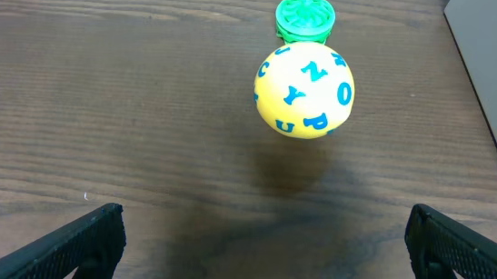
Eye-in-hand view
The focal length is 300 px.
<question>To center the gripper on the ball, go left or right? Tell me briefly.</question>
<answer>Going by the photo, right.</answer>
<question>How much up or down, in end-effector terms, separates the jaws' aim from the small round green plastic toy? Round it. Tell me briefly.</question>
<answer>Estimate: 0.04 meters up.</answer>
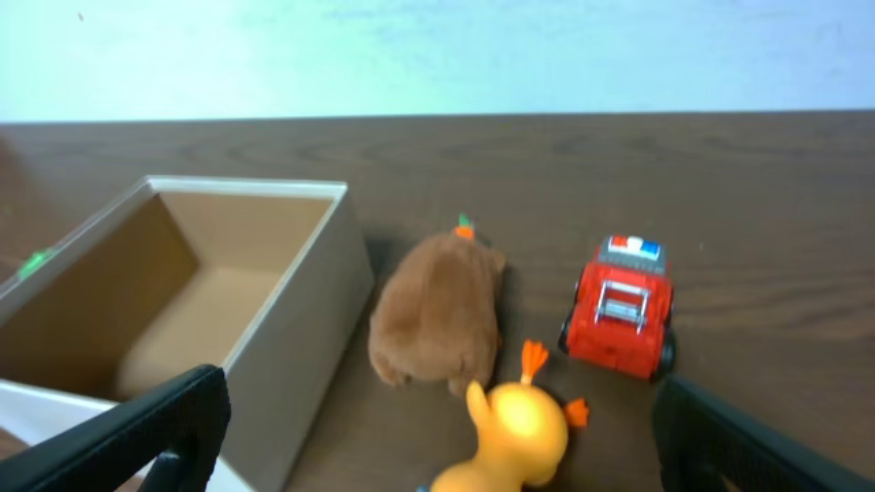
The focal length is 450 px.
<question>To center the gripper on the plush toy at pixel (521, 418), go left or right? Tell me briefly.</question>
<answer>Going by the photo, right.</answer>
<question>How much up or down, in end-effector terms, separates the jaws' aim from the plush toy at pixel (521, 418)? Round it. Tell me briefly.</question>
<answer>Estimate: 0.11 meters down.</answer>
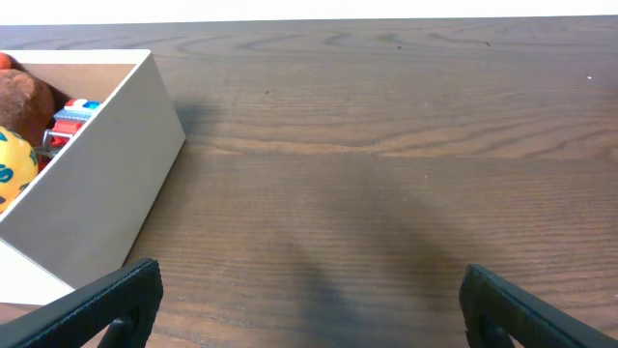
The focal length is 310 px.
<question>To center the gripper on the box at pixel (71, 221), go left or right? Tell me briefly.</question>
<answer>Going by the photo, left.</answer>
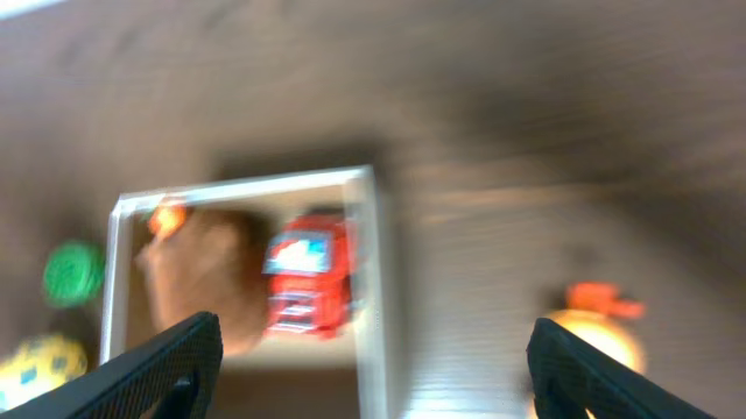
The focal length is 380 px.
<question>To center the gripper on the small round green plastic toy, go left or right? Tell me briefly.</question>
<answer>Going by the photo, left.</answer>
